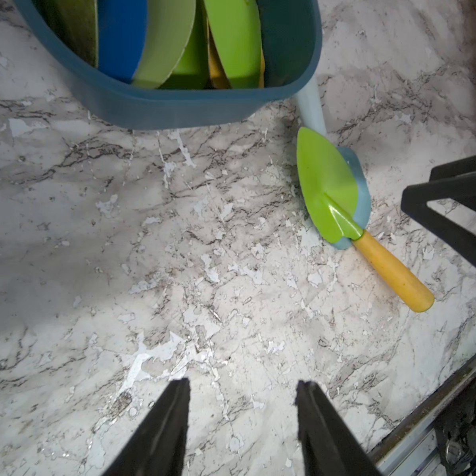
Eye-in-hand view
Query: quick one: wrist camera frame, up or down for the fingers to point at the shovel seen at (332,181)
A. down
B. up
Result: B
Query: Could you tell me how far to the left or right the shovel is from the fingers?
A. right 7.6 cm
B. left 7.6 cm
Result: A
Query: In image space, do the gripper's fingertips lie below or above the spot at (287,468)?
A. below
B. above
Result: B
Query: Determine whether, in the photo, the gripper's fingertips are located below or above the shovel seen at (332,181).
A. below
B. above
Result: A
